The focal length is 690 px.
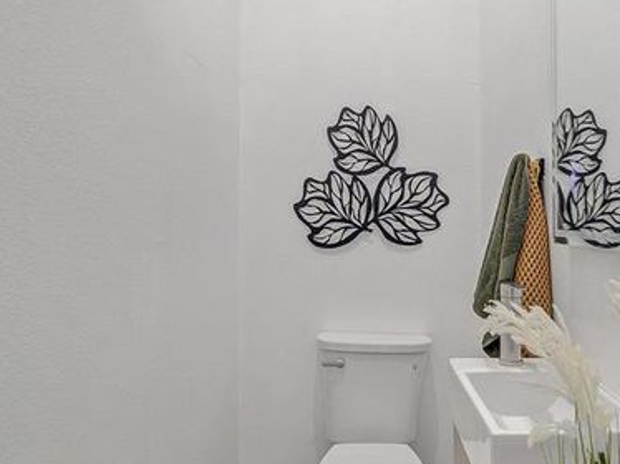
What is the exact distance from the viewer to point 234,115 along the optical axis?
2471 mm

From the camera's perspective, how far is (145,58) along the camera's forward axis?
61.4 inches

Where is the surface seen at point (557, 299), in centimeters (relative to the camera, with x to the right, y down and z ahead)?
(64, 17, 170)

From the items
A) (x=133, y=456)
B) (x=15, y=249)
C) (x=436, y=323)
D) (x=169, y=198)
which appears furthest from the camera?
(x=436, y=323)

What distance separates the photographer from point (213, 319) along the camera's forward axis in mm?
2164

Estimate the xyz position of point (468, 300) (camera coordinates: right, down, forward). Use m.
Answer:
(0.59, 0.26, 2.49)

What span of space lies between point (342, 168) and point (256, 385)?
853mm

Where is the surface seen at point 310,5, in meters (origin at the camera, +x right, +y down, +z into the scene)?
(0.02, -0.83, 2.57)

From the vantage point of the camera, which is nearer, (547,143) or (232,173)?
(547,143)

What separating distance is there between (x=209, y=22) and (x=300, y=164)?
63cm

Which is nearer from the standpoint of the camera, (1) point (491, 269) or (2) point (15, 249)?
(2) point (15, 249)

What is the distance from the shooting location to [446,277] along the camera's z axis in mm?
2491

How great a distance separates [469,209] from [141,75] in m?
1.37

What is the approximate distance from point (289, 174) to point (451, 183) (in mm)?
598

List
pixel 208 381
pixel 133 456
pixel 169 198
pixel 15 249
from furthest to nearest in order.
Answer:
1. pixel 208 381
2. pixel 169 198
3. pixel 133 456
4. pixel 15 249

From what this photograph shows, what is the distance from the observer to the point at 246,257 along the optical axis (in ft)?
8.42

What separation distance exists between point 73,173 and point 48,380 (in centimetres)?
34

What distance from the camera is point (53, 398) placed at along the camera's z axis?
113 centimetres

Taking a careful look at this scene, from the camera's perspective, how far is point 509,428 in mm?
1185

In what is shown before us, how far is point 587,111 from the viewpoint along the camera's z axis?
4.53 feet

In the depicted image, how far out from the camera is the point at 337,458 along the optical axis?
213 centimetres

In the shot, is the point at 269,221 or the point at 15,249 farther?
the point at 269,221

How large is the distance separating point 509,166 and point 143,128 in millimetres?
1012
